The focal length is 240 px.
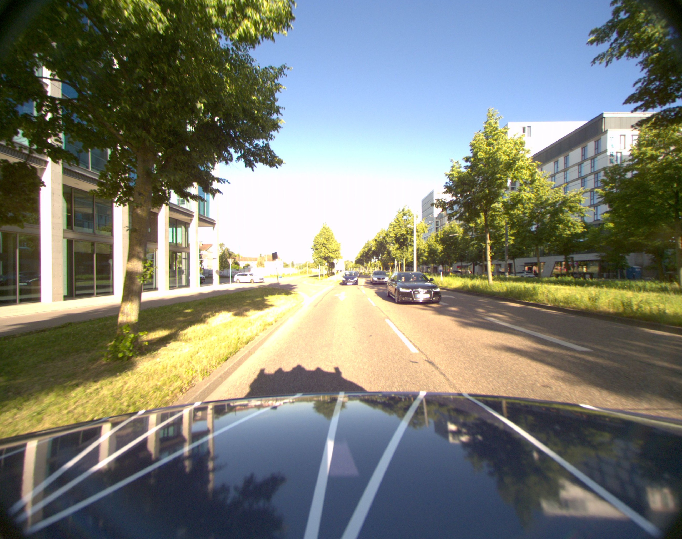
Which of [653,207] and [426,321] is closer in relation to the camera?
[426,321]

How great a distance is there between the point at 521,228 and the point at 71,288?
3826cm

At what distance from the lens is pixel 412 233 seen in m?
32.3

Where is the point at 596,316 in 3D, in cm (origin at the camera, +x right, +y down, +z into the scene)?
(766, 132, 723)

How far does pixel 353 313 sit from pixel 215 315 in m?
5.04

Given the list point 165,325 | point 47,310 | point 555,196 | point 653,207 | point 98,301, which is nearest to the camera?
point 165,325

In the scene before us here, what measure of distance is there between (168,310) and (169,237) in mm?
12967

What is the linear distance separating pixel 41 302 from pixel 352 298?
17825 mm

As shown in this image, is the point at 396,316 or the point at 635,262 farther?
the point at 635,262

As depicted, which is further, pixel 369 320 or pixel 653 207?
pixel 653 207

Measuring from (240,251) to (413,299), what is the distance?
66866 millimetres

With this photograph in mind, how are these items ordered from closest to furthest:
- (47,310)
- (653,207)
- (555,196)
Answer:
(47,310)
(653,207)
(555,196)

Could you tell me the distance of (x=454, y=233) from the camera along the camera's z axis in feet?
137

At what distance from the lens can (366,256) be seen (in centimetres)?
7306

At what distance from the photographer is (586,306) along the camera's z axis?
8.36 meters

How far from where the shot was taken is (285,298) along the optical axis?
1342 centimetres

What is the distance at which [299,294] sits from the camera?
15541 millimetres

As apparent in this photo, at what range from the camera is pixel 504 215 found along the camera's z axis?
1360cm

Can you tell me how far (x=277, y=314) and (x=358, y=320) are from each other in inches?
109

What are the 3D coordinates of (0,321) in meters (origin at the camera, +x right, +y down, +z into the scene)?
(-11.45, 1.66, 8.04)

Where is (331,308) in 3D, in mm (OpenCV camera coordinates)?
(-481, 1567, 10472)

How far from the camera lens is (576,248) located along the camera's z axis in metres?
32.5

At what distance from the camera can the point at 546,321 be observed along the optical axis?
305 inches
